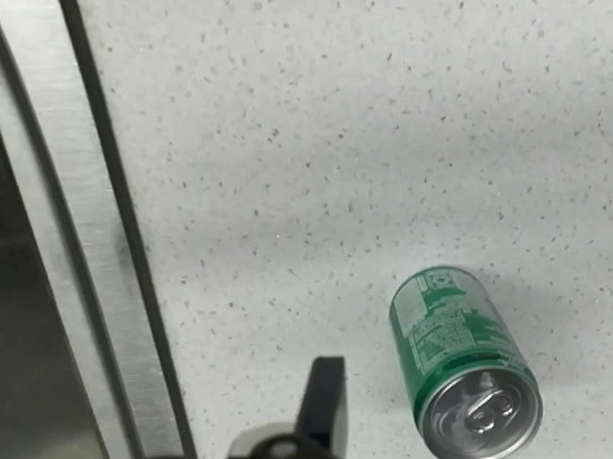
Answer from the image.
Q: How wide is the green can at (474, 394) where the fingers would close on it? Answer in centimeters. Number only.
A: 5.2
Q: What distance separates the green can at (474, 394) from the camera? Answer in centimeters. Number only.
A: 28.5
